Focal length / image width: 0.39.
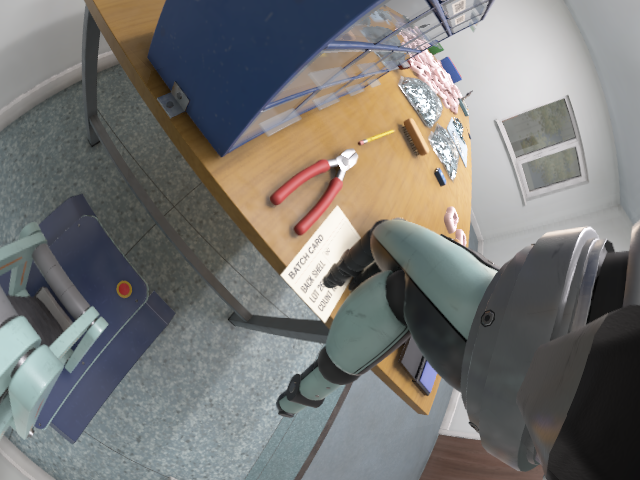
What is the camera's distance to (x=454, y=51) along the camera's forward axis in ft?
7.229

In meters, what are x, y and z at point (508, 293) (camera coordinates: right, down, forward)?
(0.041, 0.012, 0.043)

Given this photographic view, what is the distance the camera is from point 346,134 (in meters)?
0.373

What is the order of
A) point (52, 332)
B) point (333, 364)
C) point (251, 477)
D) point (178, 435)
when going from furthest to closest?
point (251, 477) → point (178, 435) → point (52, 332) → point (333, 364)

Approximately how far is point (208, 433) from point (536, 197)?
4500 millimetres

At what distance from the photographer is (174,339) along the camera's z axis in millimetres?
746

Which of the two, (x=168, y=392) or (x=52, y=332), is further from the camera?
(x=168, y=392)

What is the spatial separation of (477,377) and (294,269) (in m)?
0.223

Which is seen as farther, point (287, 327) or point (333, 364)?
point (287, 327)

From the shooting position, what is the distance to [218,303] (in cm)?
89.4

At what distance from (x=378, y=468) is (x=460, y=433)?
3.700 feet

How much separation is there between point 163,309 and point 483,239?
454.6 centimetres

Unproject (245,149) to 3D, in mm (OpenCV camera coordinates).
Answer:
(-79, -96, 245)

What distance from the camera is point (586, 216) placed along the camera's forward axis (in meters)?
2.255

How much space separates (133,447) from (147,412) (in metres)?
0.179

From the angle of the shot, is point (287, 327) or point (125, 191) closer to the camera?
point (287, 327)

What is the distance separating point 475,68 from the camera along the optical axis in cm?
220.7

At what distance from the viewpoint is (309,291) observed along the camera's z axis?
262mm

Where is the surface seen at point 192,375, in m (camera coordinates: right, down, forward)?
(-0.474, 0.504, 0.751)

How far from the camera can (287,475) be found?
2.762 feet

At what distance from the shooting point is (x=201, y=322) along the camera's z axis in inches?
32.72

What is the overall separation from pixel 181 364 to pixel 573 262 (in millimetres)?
1004

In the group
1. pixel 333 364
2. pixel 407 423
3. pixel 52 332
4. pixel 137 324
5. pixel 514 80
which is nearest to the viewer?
pixel 333 364
